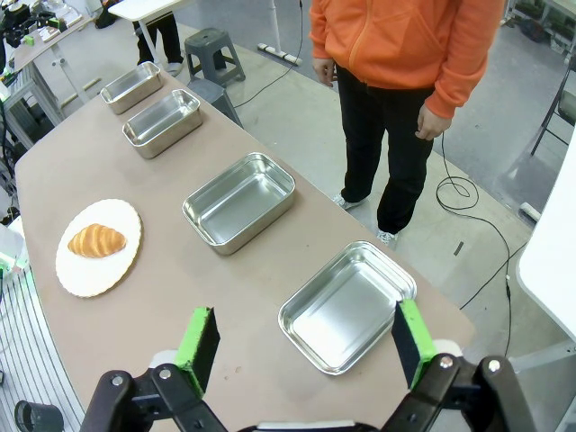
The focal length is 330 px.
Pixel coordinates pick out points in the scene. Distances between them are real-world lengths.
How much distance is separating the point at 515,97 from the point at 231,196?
94.48 inches

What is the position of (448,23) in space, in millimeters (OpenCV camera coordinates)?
(337, -418, 535)

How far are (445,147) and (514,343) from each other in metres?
1.16

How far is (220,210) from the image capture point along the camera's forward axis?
1.973 ft

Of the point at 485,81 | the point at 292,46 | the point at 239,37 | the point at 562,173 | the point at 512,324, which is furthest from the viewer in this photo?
the point at 239,37

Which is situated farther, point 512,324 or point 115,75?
point 115,75

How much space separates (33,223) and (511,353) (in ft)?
5.85

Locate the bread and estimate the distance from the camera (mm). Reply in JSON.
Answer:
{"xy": [95, 239], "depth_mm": 551}

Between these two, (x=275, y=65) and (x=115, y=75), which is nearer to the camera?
(x=275, y=65)

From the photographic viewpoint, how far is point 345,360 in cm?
43.2

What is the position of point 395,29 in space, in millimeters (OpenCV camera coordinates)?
(225, -405, 573)

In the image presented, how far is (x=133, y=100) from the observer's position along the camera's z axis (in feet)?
2.68

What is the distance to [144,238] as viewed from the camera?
588 mm

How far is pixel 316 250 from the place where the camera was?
0.54m

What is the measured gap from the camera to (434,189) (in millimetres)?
1587

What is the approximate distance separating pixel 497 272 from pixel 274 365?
132.9cm

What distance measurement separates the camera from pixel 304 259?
1.740 ft

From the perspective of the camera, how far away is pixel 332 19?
687 millimetres
